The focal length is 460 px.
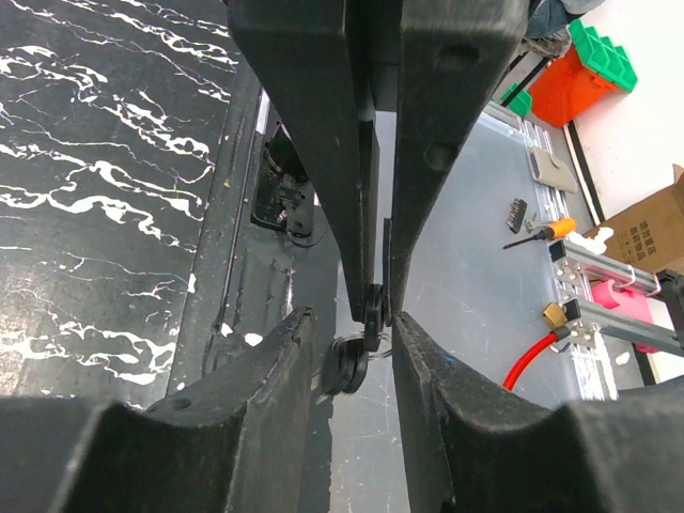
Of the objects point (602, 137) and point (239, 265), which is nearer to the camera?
point (239, 265)

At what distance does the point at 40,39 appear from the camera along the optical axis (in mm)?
487

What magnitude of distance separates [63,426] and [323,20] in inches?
2.87

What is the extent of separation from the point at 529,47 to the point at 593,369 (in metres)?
1.204

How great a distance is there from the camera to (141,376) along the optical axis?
1.268 ft

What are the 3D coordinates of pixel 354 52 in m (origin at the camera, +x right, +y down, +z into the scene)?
(0.003, -0.040, 0.092)

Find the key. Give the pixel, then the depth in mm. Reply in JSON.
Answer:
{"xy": [375, 304], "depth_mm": 157}

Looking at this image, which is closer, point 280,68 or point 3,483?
point 3,483

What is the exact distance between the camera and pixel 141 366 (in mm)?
390

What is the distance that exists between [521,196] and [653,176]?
79.61 inches

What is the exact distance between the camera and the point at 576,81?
2.472 meters

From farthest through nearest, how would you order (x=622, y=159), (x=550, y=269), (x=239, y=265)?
(x=622, y=159), (x=550, y=269), (x=239, y=265)

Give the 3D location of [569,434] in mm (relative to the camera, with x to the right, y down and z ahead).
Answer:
(16, 13, 32)

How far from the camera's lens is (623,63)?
2547 millimetres

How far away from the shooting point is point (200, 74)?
56.9 centimetres

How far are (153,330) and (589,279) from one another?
705mm

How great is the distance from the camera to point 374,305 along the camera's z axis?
6.17 inches

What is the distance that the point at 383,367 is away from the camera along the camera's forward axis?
1.637ft
